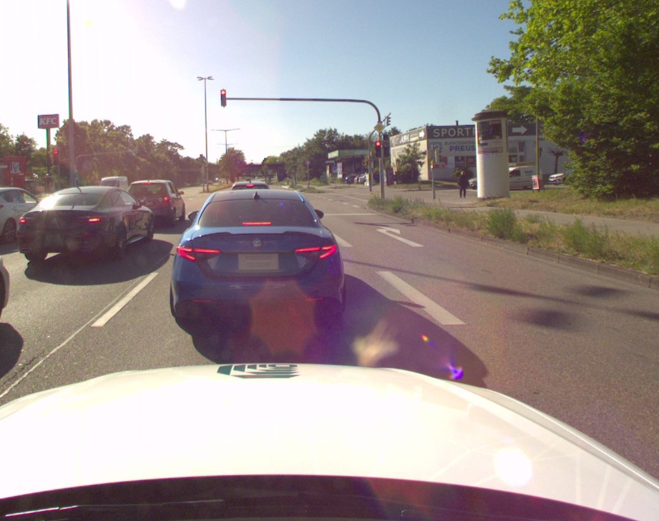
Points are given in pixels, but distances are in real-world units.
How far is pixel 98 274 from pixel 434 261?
5.95 meters

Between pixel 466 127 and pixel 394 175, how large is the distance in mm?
9522

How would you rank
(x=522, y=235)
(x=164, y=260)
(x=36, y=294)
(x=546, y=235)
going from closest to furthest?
(x=36, y=294) → (x=164, y=260) → (x=546, y=235) → (x=522, y=235)

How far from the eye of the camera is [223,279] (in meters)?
4.64

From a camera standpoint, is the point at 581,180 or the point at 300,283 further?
the point at 581,180

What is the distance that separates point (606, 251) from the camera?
30.4 ft

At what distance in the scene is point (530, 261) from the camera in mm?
9685

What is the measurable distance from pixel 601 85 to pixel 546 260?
319 inches

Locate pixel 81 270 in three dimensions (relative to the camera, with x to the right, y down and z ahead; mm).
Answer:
(-4300, 207, 8026)

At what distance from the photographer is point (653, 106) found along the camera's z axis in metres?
13.9

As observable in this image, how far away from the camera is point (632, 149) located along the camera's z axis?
15.1 metres

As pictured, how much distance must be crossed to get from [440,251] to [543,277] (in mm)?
2772

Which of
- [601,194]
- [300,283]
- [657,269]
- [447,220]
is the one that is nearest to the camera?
[300,283]

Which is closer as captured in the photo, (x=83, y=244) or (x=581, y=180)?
(x=83, y=244)

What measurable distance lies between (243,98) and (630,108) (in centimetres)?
1578

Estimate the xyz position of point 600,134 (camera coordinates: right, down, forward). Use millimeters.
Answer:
(8107, -3915, 16098)

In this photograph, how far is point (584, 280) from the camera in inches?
317

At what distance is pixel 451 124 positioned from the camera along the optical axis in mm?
56057

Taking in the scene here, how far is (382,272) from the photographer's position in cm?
834

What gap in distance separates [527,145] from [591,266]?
53.6 m

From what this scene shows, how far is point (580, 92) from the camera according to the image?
16759mm

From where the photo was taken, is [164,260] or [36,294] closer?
[36,294]

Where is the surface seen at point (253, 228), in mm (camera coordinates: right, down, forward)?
(-776, -305, 4755)
